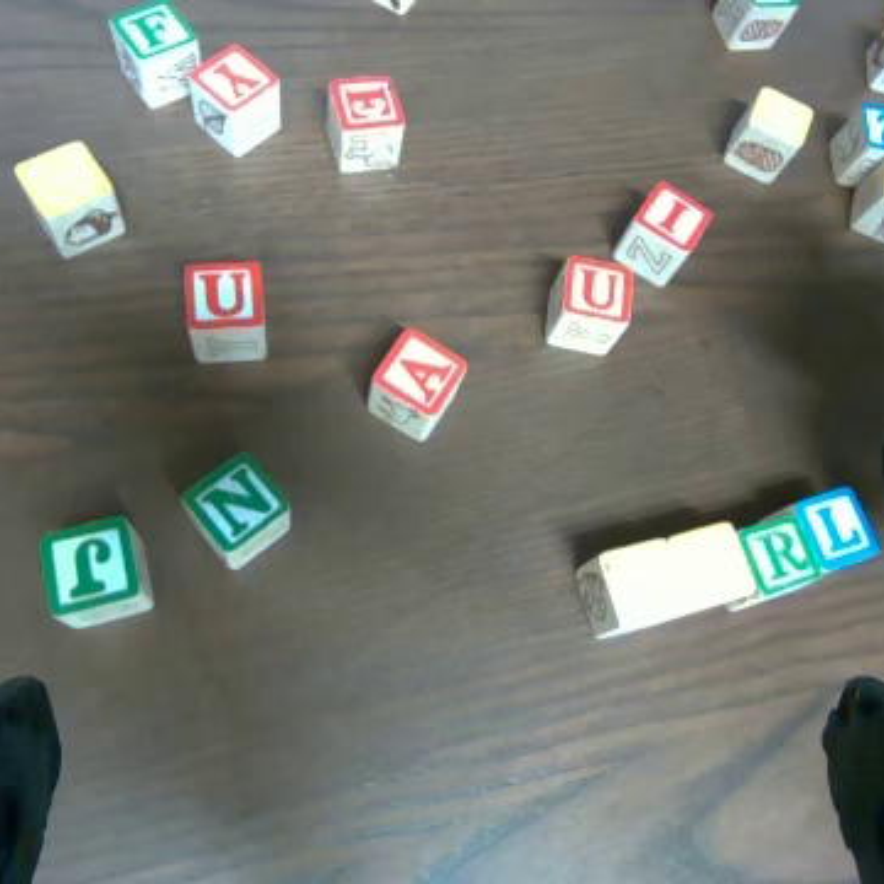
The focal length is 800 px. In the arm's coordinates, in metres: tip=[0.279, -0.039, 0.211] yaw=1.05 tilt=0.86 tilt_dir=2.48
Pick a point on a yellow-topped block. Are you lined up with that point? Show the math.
Yellow-topped block: pixel (62, 175)
Where the gripper would land if it went straight down: (334, 757)
Gap right in the picture ≈ -0.124 m
Gap up in the picture ≈ 0.220 m
Picture right, in the arm's axes = (cos(yaw), sin(yaw)) = (cos(1.05), sin(1.05)) = (0.498, 0.867)
Picture up, in the arm's axes = (-sin(yaw), cos(yaw)) = (-0.867, 0.498)
Move = gap right * picture right + gap up * picture up = -0.124 * (0.498, 0.867) + 0.220 * (-0.867, 0.498) = (-0.252, 0.002) m
Target = tip + move = (0.279, -0.039) + (-0.252, 0.002) = (0.027, -0.037) m
Distance to move = sqrt((-0.252)^2 + 0.002^2) = 0.252 m
Lined up (within 0.02 m)? 0.252 >= 0.02, so no
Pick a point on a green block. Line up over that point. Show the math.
Green block: pixel (236, 502)
Where the gripper would land if it went straight down: (334, 757)
Gap right in the picture ≈ -0.041 m
Gap up in the picture ≈ 0.086 m
Picture right, in the arm's axes = (cos(yaw), sin(yaw)) = (cos(1.05), sin(1.05)) = (0.498, 0.867)
Picture up, in the arm's axes = (-sin(yaw), cos(yaw)) = (-0.867, 0.498)
Move = gap right * picture right + gap up * picture up = -0.041 * (0.498, 0.867) + 0.086 * (-0.867, 0.498) = (-0.095, 0.007) m
Target = tip + move = (0.279, -0.039) + (-0.095, 0.007) = (0.184, -0.032) m
Distance to move = sqrt((-0.095)^2 + 0.007^2) = 0.095 m
Lined up to begin with (within 0.02 m)? 0.095 >= 0.02, so no
